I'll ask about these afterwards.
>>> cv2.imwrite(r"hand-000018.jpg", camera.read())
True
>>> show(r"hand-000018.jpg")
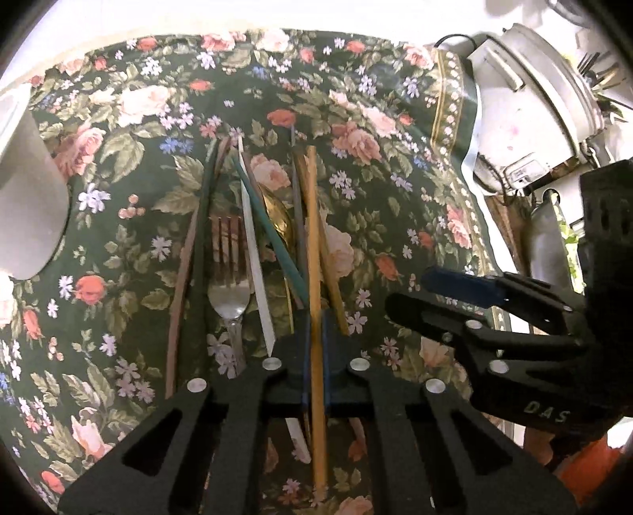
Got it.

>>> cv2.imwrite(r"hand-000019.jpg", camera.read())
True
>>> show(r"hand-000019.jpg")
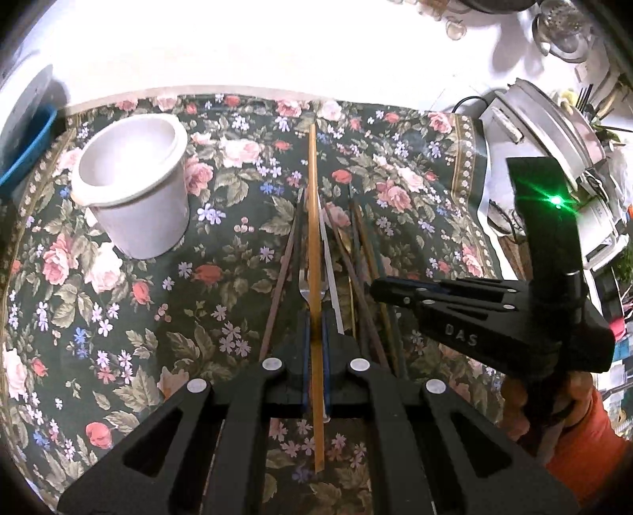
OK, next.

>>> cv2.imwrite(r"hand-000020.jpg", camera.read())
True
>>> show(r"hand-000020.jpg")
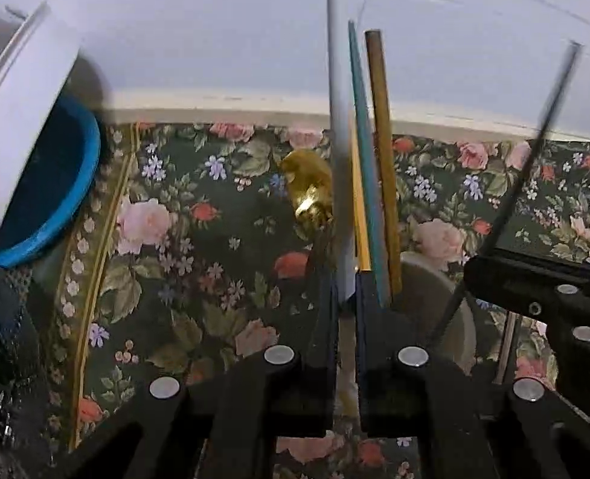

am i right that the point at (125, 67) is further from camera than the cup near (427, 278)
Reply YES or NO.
YES
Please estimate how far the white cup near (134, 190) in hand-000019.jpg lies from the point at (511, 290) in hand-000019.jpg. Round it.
Around 23 cm, point to point.
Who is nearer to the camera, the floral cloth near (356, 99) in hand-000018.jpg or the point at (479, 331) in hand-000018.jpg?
The point at (479, 331) in hand-000018.jpg, it seems.
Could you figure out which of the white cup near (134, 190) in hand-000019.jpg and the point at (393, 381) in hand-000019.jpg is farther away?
The white cup near (134, 190) in hand-000019.jpg is the more distant one.
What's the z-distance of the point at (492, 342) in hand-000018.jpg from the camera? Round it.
The depth is 7 cm.
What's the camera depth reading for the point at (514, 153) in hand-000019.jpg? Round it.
28 cm from the camera.
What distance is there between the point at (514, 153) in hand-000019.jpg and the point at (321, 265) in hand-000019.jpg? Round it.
About 38 cm, straight-line.
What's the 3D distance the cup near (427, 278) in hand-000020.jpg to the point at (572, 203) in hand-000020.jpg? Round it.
32 cm
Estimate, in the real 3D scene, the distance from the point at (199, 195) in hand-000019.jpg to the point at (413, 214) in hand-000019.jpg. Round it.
I'd say 27 cm.
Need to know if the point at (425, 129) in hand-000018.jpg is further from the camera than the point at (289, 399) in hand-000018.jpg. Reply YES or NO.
YES
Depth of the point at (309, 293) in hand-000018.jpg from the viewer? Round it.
It's 14 cm away.
